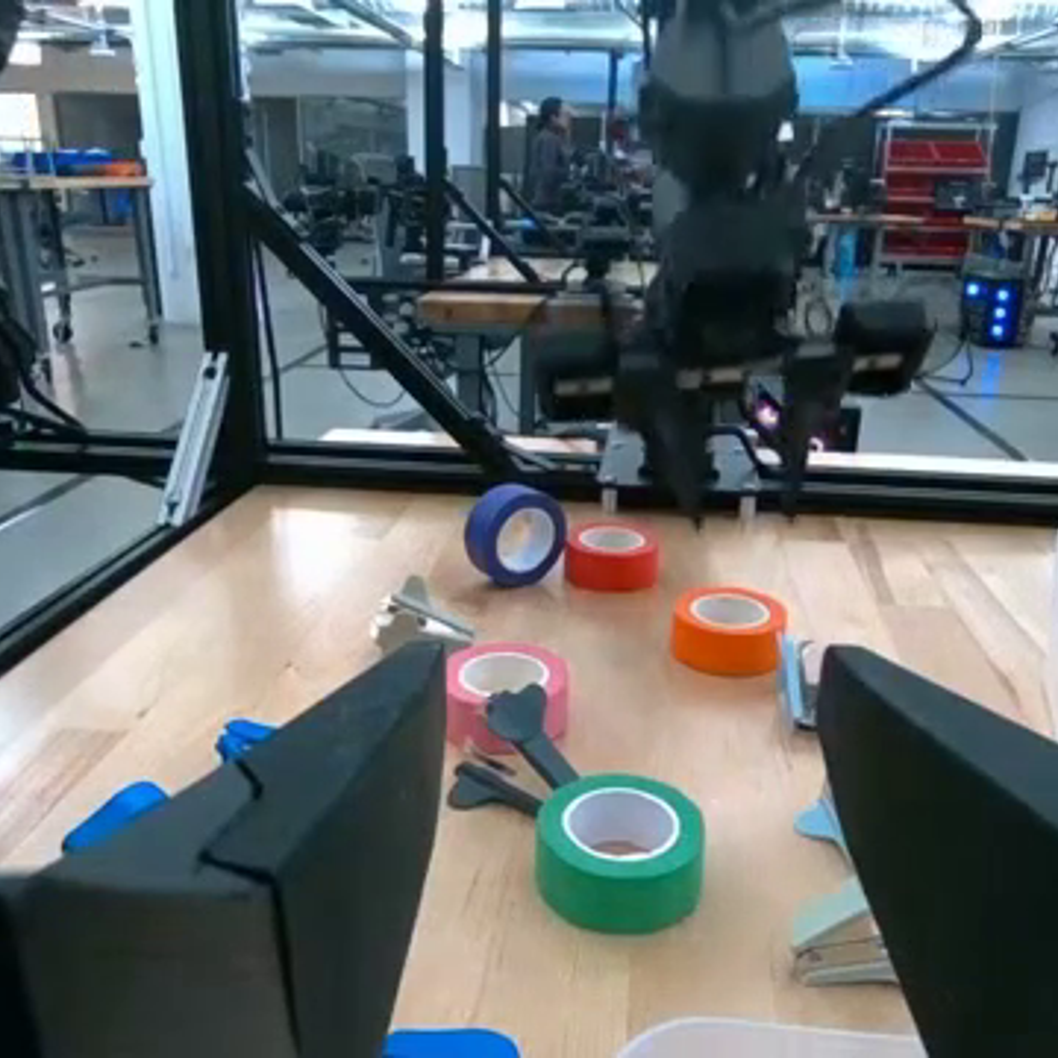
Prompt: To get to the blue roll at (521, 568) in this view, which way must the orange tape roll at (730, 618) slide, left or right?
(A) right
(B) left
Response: B

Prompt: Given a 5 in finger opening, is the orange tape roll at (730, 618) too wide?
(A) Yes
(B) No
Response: B

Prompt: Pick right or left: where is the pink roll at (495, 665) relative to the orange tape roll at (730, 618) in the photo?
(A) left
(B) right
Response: A

